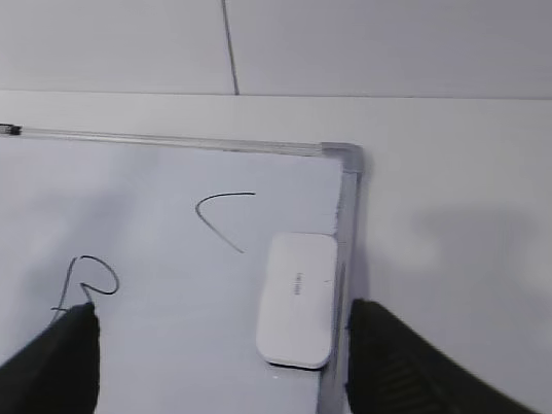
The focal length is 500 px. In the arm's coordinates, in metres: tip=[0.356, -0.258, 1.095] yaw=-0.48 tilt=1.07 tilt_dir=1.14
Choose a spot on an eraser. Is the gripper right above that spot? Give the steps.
Eraser: at (298, 298)
Where the gripper would land: below the image
Error right in the image ~ 0.049 m
Error up in the image ~ 0.157 m
Image right, in the arm's axes = (cos(yaw), sin(yaw)) = (cos(-0.48), sin(-0.48)) = (0.887, -0.462)
Image up, in the arm's axes = (-sin(yaw), cos(yaw)) = (0.462, 0.887)
Move = error right * image right + error up * image up = 0.049 * (0.887, -0.462) + 0.157 * (0.462, 0.887) = (0.116, 0.117) m
Target = tip + move = (0.356, -0.258) + (0.116, 0.117) = (0.472, -0.141) m
Length of the move = sqrt(0.116**2 + 0.117**2) = 0.165 m
Lined up (within 0.02 m)? 0.165 >= 0.02, so no
